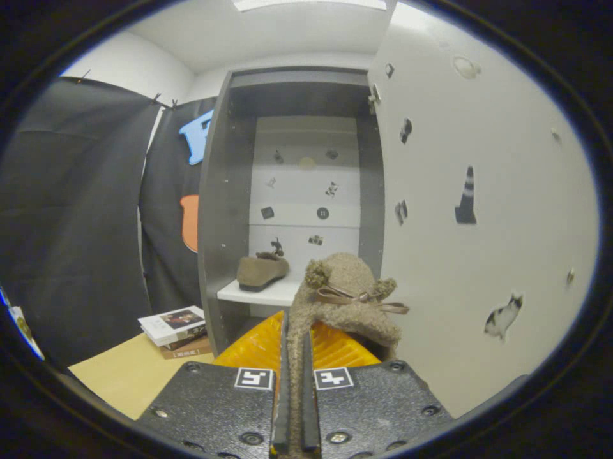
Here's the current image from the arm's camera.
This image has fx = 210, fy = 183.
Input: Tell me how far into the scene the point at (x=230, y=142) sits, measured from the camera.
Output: 43.9 centimetres
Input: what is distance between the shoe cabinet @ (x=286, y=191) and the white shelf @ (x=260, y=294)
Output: 38.1 centimetres
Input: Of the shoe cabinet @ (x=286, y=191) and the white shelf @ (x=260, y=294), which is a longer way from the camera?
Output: the shoe cabinet
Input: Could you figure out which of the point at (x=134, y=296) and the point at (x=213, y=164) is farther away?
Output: the point at (x=134, y=296)
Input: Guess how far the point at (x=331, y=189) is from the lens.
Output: 64.5 centimetres
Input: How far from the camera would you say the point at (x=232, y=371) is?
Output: 6.2 centimetres
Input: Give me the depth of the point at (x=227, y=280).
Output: 45.1 centimetres
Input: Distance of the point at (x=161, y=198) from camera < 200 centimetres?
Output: yes
